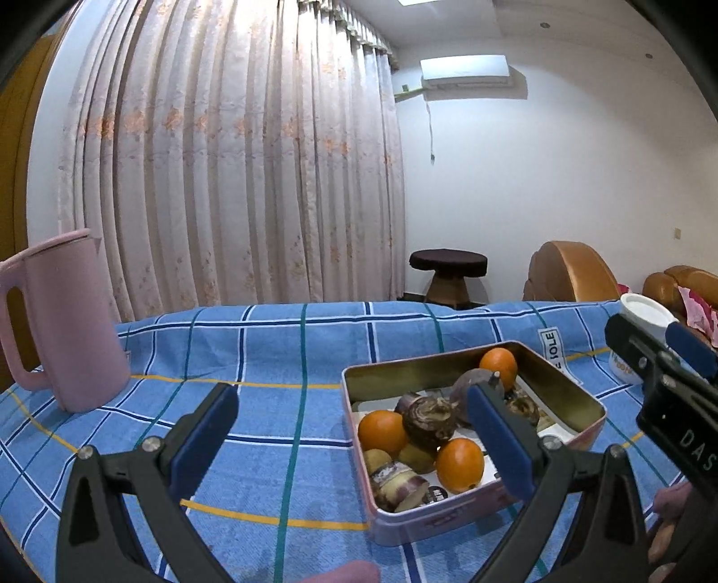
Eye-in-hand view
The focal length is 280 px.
Q1. For this photo, is the pink metal tin at [453, 523] or pixel [243, 436] closer to the camera?
A) pixel [243, 436] B) the pink metal tin at [453, 523]
A1. B

Q2. Which object lies further away from the lens, pixel [477, 130] or pixel [446, 468]?
A) pixel [477, 130] B) pixel [446, 468]
A2. A

Q3. Find the depth of pixel [246, 232].
A) 2358 mm B) 1101 mm
A3. B

Q4. Depth-wise, pixel [167, 254] or pixel [537, 206]: which comes first?
A) pixel [167, 254] B) pixel [537, 206]
A4. A

Q5. Where along the depth axis is pixel [567, 352], counting from the camera?
A) 273 mm B) 1513 mm C) 856 mm D) 484 mm
A5. A

Q6. Any idea how far the pink metal tin at [453, 523] is from pixel [567, 352]?
A) 279 mm B) 188 mm
A6. A

